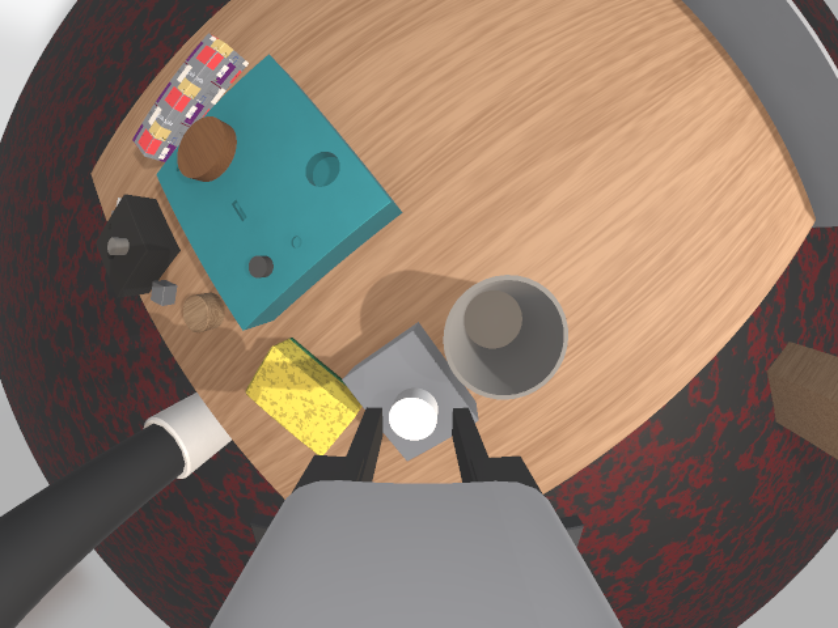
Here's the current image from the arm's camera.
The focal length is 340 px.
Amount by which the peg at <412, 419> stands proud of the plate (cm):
1.9
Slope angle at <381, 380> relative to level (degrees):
0
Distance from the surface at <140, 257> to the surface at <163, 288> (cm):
4.5
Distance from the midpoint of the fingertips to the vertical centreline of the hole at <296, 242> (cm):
13.7
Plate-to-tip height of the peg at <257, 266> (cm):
1.0
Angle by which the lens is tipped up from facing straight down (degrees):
10
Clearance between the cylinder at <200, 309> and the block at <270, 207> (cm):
3.8
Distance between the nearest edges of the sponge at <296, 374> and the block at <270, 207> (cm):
2.3
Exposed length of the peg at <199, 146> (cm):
1.8
